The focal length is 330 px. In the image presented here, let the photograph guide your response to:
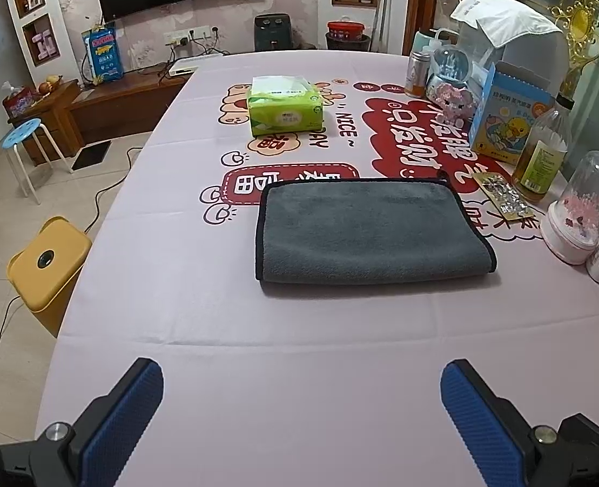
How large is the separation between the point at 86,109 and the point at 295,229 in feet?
7.638

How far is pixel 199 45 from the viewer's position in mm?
1984

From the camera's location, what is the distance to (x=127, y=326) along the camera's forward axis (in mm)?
355

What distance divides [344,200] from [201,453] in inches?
14.49

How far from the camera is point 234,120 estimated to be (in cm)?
64.9

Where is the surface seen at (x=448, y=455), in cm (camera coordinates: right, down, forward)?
(14.9, 20.6, 25.5)

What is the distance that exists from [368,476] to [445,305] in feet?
0.709

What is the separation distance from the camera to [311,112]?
1.890 ft

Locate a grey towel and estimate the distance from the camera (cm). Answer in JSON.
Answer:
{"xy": [373, 230], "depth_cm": 42.8}

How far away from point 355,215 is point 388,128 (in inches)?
10.92

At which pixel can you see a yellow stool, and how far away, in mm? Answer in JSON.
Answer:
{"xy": [48, 269], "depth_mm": 794}

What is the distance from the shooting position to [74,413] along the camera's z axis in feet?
0.918

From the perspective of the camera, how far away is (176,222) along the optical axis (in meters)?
0.464

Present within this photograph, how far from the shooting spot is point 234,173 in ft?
1.746

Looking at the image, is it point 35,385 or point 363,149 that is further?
point 35,385

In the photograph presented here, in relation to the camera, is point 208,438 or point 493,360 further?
point 493,360

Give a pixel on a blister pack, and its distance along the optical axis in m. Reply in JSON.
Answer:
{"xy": [503, 196], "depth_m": 0.484}

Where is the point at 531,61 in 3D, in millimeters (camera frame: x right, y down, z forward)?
(509, -415, 522)

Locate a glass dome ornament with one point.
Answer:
[586, 209]

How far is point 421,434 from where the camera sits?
0.272 meters

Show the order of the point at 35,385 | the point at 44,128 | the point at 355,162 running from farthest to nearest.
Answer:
the point at 44,128 > the point at 35,385 > the point at 355,162

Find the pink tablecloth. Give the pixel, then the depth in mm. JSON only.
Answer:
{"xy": [300, 388], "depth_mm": 311}

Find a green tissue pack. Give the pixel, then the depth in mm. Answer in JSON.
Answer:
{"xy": [282, 109], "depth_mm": 566}
